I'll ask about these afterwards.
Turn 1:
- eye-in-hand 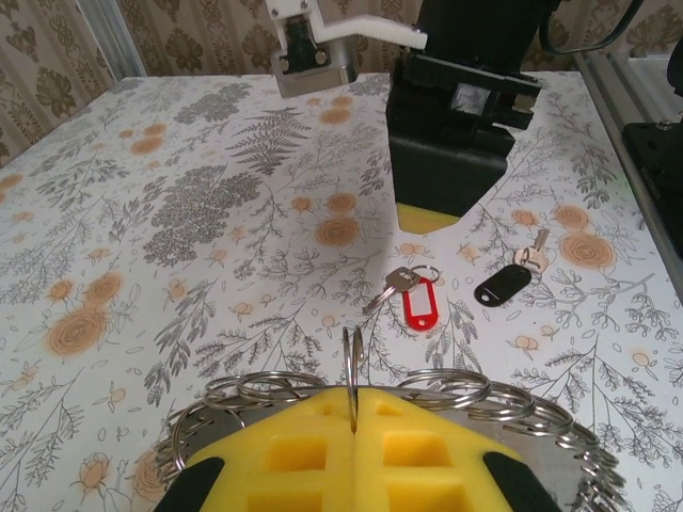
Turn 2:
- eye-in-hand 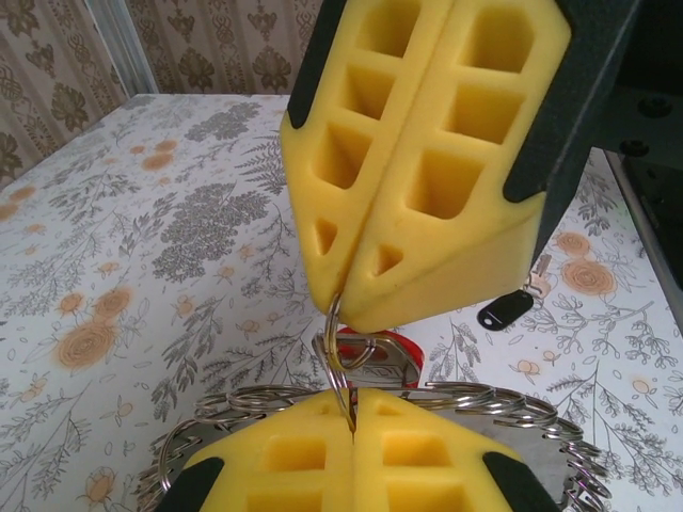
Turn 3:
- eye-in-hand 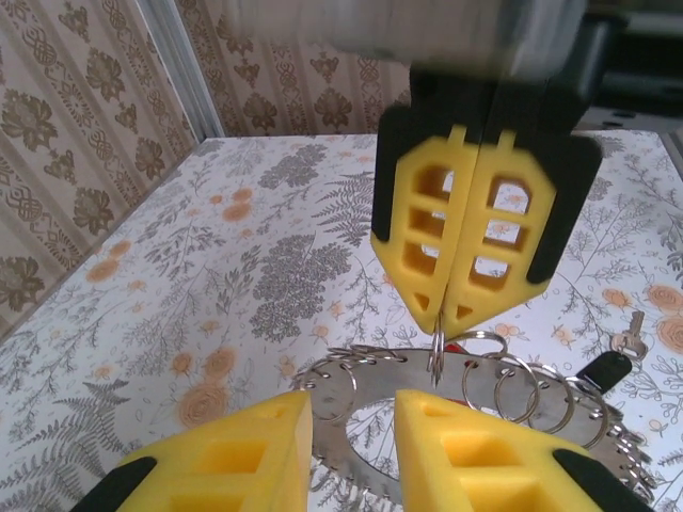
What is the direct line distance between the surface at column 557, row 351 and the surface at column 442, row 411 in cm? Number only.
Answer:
30.8
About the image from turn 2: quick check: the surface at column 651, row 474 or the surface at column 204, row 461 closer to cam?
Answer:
surface at column 204, row 461
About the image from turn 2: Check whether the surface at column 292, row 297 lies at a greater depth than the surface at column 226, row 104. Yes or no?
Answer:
no
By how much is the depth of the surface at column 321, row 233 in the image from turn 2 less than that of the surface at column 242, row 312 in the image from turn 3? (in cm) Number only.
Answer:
35.1
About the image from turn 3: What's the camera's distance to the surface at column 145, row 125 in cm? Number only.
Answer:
67.6
